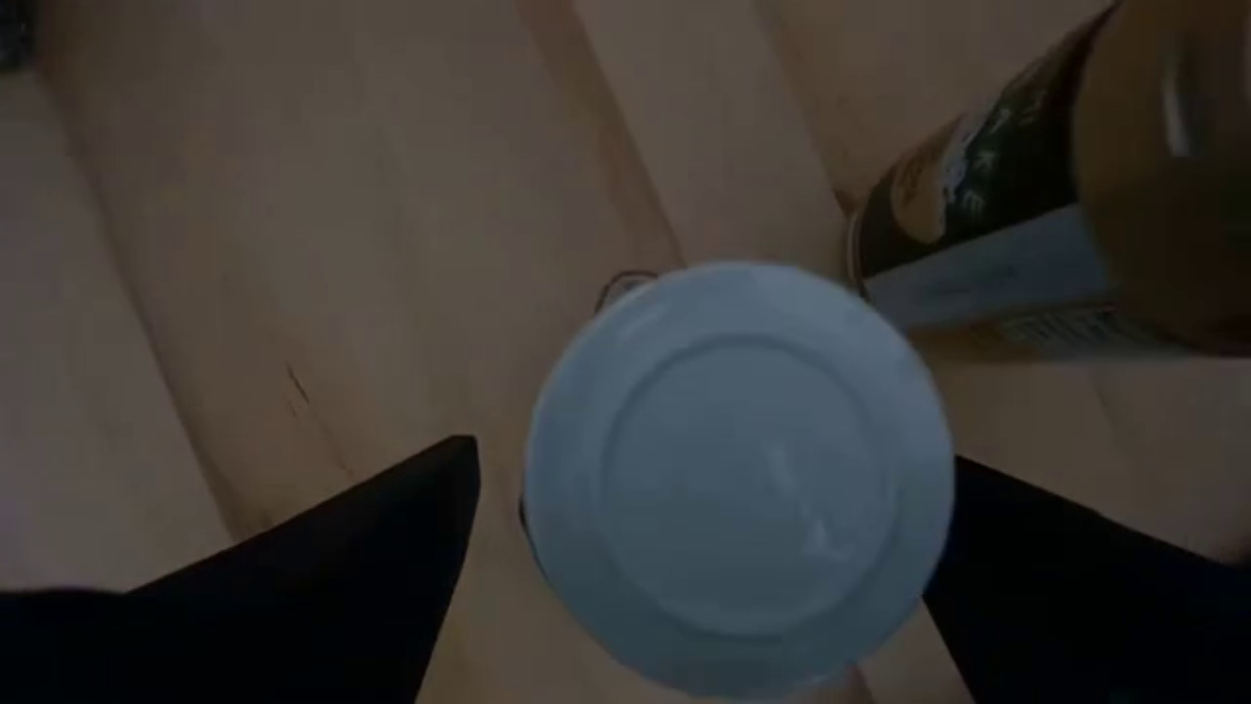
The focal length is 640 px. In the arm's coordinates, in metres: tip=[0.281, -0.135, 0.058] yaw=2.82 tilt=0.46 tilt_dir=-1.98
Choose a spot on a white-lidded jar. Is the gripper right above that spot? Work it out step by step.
White-lidded jar: pixel (739, 480)
Where the gripper would land: (688, 468)
Error right in the image: about -0.001 m
Error up in the image: about 0.003 m
Image right, in the arm's axes = (cos(yaw), sin(yaw)) = (cos(2.82), sin(2.82)) = (-0.949, 0.316)
Image up, in the arm's axes = (-sin(yaw), cos(yaw)) = (-0.316, -0.949)
Move = error right * image right + error up * image up = -0.001 * (-0.949, 0.316) + 0.003 * (-0.316, -0.949) = (0.000, -0.003) m
New position = tip + move = (0.281, -0.135) + (0.000, -0.003) = (0.281, -0.138) m
Length of the move = sqrt(0.000^2 + (-0.003)^2) = 0.003 m
Lined up (within 0.02 m)? 0.003 < 0.02, so yes
